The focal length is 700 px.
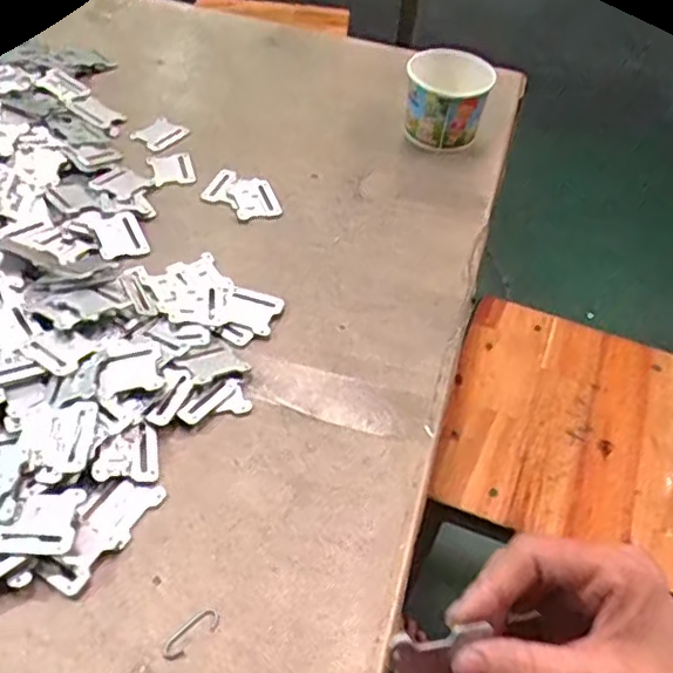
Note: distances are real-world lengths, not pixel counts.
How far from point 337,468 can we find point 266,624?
11.9 cm

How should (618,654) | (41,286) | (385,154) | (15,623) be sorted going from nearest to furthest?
(618,654) < (15,623) < (41,286) < (385,154)

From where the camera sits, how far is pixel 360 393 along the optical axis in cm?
54.2

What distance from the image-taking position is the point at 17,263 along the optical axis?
1.924 feet

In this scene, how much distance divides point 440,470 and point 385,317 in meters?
0.178

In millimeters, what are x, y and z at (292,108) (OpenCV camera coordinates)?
(-49, -253, 780)

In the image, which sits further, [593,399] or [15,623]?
[593,399]

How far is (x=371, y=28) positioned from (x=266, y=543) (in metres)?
1.097

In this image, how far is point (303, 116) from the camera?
0.769 meters

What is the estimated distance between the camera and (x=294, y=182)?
708 mm

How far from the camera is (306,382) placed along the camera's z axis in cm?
54.8

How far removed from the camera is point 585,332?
2.639 ft

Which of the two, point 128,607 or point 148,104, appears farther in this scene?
point 148,104

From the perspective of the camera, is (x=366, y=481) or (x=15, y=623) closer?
(x=15, y=623)

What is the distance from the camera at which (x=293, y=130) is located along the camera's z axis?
75.5 cm

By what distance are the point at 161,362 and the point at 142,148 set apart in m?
0.303

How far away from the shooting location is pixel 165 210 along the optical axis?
2.192 ft

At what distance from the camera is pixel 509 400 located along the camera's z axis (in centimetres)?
75.1

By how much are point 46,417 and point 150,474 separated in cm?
8.0

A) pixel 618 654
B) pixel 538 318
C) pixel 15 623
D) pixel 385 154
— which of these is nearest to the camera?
pixel 618 654

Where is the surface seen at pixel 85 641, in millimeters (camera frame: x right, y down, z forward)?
(-148, 180, 415)

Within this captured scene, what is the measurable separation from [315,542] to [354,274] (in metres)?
0.251

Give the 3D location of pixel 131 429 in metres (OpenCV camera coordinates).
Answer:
(-0.145, 0.066, 0.499)
